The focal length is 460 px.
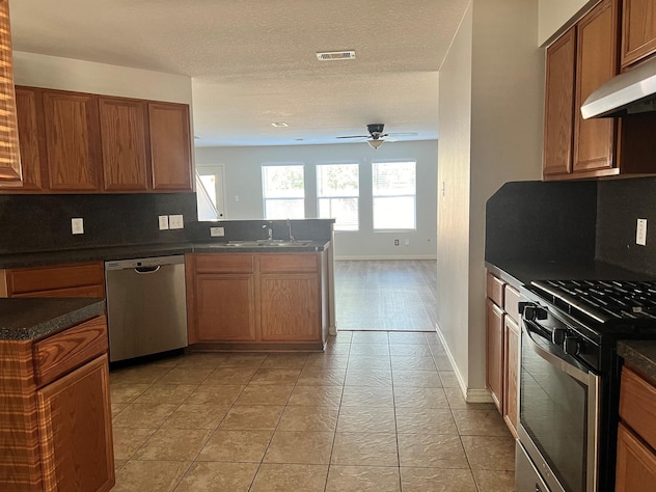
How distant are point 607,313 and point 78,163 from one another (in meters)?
3.53

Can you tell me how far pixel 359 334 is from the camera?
431cm

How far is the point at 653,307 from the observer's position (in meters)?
1.45

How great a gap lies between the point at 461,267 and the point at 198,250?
81.0 inches

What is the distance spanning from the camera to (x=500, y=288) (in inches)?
94.9

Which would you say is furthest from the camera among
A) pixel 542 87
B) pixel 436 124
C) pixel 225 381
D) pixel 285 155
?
pixel 285 155

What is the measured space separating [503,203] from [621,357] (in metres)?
1.58

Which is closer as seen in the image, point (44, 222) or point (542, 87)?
point (542, 87)

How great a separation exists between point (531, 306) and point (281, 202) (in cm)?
790

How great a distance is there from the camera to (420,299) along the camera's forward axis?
5.69m

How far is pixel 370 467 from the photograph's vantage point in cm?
218

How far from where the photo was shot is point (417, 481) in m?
2.07

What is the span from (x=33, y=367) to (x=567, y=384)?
68.3 inches

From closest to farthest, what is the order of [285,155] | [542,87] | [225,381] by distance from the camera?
[542,87], [225,381], [285,155]

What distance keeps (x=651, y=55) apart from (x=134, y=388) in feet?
10.9

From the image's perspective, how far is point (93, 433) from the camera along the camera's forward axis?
1.79m

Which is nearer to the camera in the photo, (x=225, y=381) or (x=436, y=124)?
(x=225, y=381)

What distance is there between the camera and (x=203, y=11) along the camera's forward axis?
2713 millimetres

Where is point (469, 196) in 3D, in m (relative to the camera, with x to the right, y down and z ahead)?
(0.84, -0.29, 2.75)

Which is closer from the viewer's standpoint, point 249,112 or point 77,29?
point 77,29

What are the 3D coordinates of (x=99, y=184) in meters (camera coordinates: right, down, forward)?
(-1.77, -0.48, 3.58)

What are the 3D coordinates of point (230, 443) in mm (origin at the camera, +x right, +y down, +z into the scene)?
(-508, 1034, 2429)

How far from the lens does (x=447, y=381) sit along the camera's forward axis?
3.16 m
